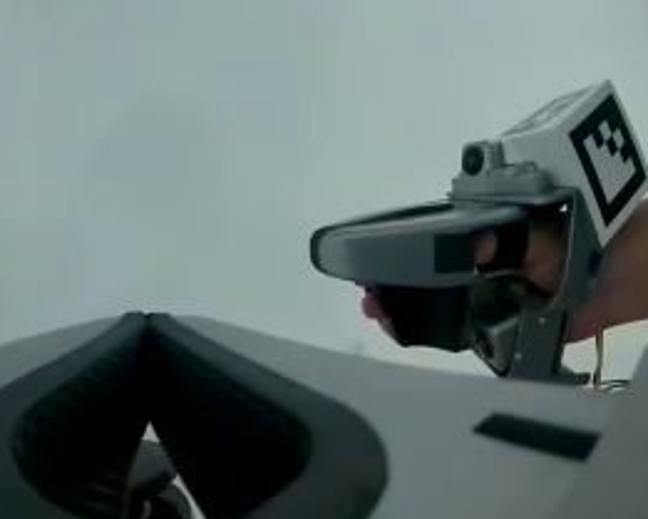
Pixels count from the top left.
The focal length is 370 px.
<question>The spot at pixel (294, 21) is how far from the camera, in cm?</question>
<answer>82.6 centimeters</answer>
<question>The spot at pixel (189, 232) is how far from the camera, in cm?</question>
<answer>79.8 centimeters</answer>
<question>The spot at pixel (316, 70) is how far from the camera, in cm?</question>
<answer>85.5 centimeters</answer>
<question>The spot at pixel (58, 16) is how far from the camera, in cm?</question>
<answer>62.0 centimeters</answer>
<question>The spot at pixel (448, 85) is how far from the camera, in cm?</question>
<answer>97.6 centimeters</answer>
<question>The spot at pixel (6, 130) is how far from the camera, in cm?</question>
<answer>56.2 centimeters</answer>
